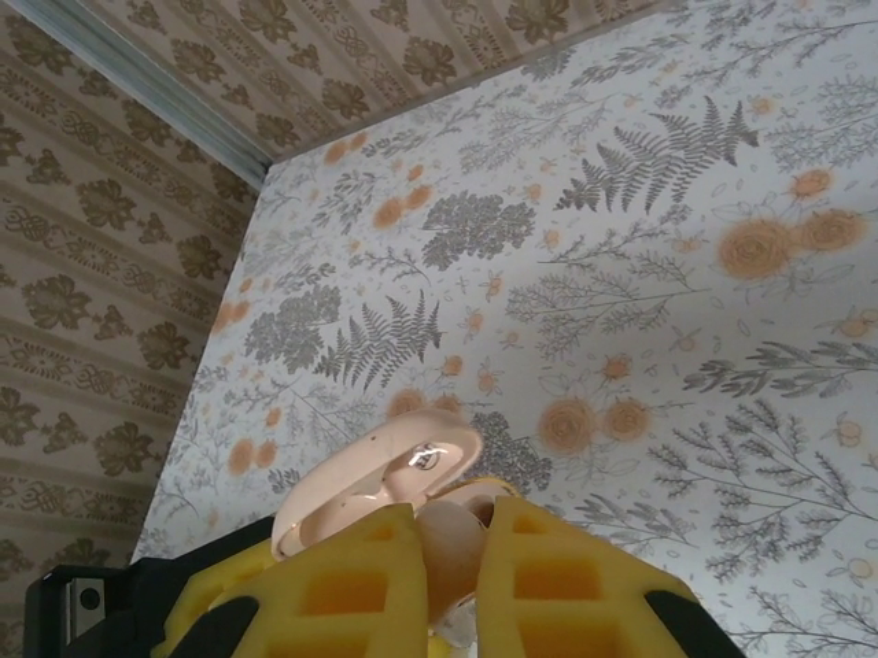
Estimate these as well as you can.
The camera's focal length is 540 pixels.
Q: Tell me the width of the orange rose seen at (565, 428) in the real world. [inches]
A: 1.6 inches
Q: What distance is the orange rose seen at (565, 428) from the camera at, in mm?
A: 378 millimeters
